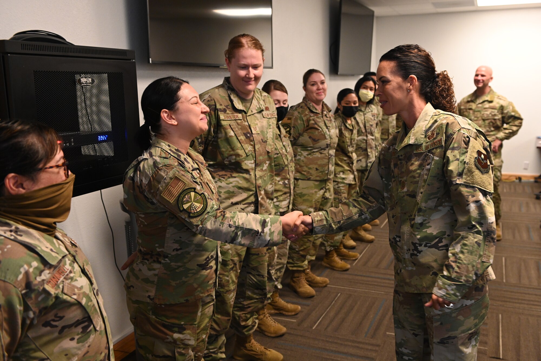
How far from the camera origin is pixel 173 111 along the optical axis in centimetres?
165

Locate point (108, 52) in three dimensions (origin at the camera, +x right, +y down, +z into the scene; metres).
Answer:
(-0.58, -0.46, 1.58)

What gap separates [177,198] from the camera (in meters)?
1.49

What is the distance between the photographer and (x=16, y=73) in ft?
4.16

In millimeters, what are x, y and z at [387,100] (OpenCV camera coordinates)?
(446, -305, 1669)

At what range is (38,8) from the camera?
193cm

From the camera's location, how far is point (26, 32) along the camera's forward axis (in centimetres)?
141

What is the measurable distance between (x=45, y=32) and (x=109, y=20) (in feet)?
3.04

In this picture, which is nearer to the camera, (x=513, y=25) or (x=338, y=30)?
(x=338, y=30)

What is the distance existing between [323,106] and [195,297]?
94.1 inches

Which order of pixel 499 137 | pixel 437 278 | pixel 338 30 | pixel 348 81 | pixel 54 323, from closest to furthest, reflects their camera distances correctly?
1. pixel 54 323
2. pixel 437 278
3. pixel 499 137
4. pixel 338 30
5. pixel 348 81

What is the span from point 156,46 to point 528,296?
317 centimetres

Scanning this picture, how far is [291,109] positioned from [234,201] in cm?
159

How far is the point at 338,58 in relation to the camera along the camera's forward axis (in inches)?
230

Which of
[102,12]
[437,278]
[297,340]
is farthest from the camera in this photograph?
[297,340]

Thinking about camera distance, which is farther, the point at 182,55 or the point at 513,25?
the point at 513,25

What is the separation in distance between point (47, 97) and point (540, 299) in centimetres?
347

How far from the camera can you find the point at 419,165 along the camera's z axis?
1.56 metres

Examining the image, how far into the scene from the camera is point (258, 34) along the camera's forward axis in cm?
367

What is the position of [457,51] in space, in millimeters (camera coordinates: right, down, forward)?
(3338, -2294, 7809)

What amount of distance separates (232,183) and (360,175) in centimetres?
263

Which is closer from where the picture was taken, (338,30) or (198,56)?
(198,56)

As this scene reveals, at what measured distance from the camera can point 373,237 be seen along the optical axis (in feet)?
15.2
